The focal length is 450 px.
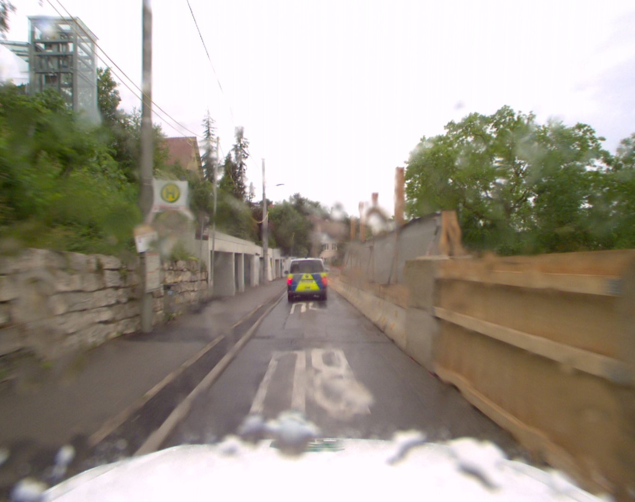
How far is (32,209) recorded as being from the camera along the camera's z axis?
7.45 m

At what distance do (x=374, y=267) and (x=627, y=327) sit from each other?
13571 millimetres

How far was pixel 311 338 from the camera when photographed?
9.28 meters

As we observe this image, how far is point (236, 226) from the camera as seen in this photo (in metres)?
51.4

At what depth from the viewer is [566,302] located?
3.38 metres

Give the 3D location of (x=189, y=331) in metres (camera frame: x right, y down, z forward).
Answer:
(-2.76, 1.71, 9.47)

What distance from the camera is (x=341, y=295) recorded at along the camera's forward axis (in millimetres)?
21635

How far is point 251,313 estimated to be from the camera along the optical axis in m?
13.5

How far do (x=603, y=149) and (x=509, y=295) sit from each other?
28.6 metres

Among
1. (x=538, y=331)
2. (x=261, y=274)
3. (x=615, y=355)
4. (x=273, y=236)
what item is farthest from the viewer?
(x=273, y=236)

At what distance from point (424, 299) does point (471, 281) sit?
5.09 ft

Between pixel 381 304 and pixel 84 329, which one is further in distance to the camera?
pixel 381 304

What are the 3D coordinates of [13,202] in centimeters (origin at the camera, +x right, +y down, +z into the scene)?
(-486, -76, 703)

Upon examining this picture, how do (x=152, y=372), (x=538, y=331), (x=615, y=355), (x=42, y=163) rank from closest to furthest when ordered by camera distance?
(x=615, y=355) → (x=538, y=331) → (x=152, y=372) → (x=42, y=163)

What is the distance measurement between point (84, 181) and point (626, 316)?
11.1 metres

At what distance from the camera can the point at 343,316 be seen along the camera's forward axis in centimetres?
1299

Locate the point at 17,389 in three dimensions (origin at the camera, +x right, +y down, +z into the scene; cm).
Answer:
(-344, 156, 498)

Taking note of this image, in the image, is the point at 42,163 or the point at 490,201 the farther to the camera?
the point at 490,201

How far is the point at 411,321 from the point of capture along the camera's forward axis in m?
7.57

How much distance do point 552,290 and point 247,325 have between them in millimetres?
8080

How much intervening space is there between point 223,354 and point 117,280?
3508 millimetres

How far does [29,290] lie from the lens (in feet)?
20.3
